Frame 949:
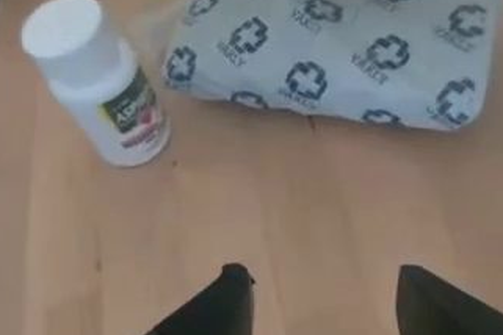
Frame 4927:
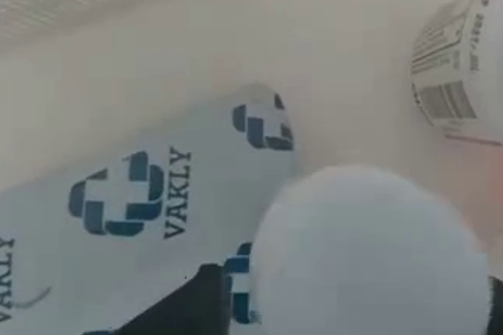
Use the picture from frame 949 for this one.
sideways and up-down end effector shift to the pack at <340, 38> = right by 2 cm / up by 5 cm
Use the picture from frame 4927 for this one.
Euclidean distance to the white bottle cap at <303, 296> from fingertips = 4 cm
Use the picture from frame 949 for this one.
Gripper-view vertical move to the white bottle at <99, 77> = up
